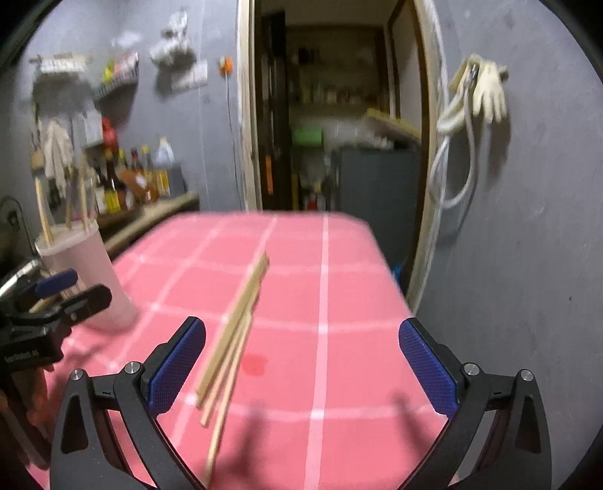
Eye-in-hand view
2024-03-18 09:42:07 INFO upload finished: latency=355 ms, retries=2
Operator: In the actual world, the dark cabinet seen at column 377, row 189 is how far from the loose chopsticks seen at column 236, row 332? (Unit: centimetres)
Robot: Straight line: 110.1 centimeters.
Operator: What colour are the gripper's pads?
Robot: The gripper's pads are dark blue.
Operator: i need the depth for the loose chopsticks seen at column 236, row 332
(Unit: centimetres)
Robot: Somewhere near 22.7 centimeters.
Operator: Give me the depth of the spot at pixel column 465, row 248. (Unit: centimetres)
Robot: It's roughly 70.9 centimeters from the lens.
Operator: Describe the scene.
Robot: A table with a pink checked cover stands in a room with grey walls, with a few thin wooden sticks lying on it and more in a pale container at the left. Bottles and other items crowd a counter on the left, and an open doorway at the back leads to another room with shelves. White gloves and a looped hose hang on the right wall.
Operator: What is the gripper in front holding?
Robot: The gripper in front isn't holding anything, as its jaws are open and empty.
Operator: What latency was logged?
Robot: The logged latency was 355 ms.
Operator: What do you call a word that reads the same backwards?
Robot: A palindrome
Operator: What distance separates the spot at pixel column 269, row 317 from the camera? (Unit: centimetres)
Robot: Around 24.9 centimeters.
